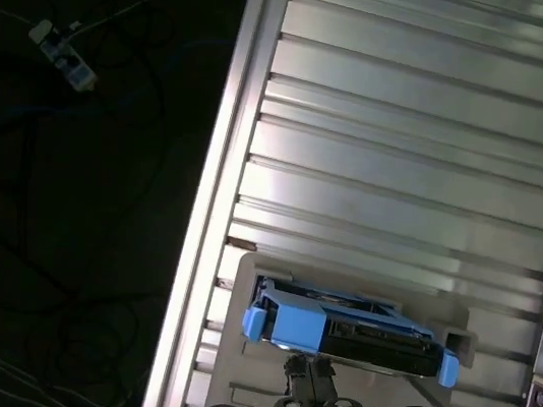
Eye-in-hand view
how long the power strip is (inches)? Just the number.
9.6
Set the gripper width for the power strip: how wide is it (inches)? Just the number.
2.8
